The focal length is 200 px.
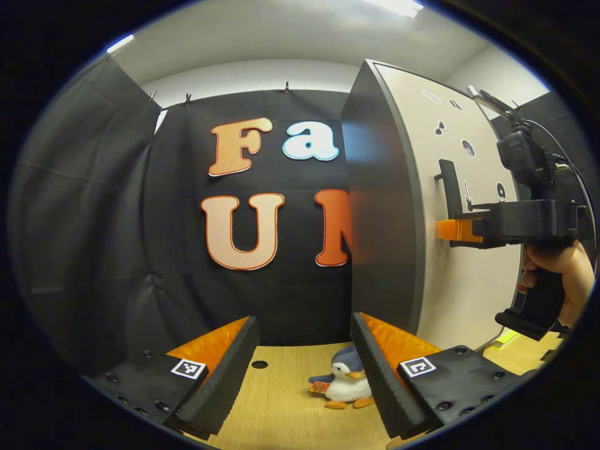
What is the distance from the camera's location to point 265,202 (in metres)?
0.720

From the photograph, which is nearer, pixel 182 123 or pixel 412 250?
pixel 412 250

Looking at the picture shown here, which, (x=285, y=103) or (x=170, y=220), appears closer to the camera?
(x=170, y=220)

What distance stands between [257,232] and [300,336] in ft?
1.638

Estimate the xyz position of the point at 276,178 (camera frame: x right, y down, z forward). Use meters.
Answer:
(-0.090, -0.203, 0.744)

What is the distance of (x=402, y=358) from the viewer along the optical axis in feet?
0.235

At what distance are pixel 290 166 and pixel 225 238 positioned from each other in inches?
15.75

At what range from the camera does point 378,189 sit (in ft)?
1.278

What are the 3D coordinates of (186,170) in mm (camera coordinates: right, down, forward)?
(-492, -270, 738)

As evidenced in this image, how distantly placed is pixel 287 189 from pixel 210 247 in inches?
15.16

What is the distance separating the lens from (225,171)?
74.1 centimetres

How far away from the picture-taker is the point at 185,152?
74.3 centimetres

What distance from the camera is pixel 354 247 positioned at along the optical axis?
0.570 meters

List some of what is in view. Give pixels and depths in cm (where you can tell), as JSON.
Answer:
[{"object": "handle", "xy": [449, 187], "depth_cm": 23.0}, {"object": "wooden table", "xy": [279, 400]}, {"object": "plush penguin", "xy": [344, 386]}]

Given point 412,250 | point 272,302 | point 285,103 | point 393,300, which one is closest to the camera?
point 412,250

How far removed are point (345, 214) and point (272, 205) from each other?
10.57 inches

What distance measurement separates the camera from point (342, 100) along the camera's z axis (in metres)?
0.826

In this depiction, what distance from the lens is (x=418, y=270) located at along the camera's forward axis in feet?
0.833
